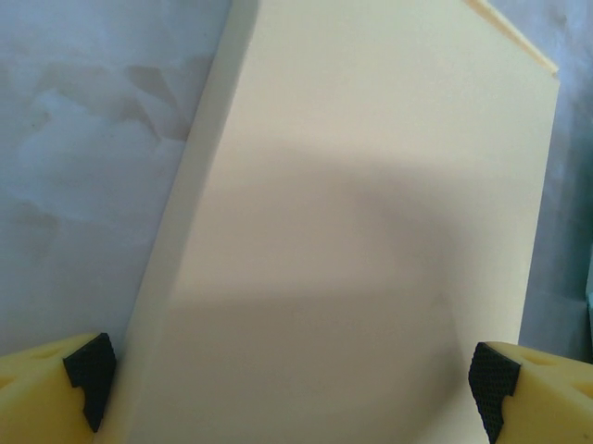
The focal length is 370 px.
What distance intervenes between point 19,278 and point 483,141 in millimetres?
161

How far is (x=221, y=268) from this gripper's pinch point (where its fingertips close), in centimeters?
3.1

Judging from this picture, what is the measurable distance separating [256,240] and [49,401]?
60mm

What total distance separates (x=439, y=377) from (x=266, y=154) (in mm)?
101

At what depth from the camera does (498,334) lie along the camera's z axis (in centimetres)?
14.4

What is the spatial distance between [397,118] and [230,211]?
0.227 ft

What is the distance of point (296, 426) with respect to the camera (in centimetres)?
10.8

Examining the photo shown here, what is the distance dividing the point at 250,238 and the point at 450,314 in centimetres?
8.2

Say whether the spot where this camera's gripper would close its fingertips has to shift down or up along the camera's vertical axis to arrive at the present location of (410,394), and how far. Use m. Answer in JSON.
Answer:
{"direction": "down", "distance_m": 0.025}

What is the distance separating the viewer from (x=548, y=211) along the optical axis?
0.197 meters

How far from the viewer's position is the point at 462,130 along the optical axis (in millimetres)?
141

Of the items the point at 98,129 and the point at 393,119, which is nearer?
the point at 98,129

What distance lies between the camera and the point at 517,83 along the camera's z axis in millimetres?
154

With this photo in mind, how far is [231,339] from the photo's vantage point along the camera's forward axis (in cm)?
10.2

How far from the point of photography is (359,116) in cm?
12.4

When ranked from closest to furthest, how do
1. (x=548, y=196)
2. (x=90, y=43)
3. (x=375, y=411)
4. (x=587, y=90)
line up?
(x=90, y=43)
(x=375, y=411)
(x=548, y=196)
(x=587, y=90)

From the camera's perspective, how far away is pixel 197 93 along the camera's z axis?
10.8 centimetres

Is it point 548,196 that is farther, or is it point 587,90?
point 587,90

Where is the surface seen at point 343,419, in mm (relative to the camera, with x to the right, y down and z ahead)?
(17, 62, 114)

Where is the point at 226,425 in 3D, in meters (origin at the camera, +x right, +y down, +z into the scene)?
(-0.018, 0.056, 0.100)

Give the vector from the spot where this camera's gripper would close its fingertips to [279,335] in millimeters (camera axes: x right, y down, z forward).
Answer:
(-4, -2, 14)

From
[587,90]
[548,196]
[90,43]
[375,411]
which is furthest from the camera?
[587,90]

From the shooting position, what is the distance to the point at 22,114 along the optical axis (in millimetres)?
87

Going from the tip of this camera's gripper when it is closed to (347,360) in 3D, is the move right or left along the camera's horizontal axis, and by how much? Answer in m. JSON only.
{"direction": "right", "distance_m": 0.018}

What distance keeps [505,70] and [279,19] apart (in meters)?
0.102

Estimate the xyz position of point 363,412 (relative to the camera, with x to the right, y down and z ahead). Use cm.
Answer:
(2.4, 6.1, 11.8)

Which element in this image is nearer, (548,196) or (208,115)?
(208,115)
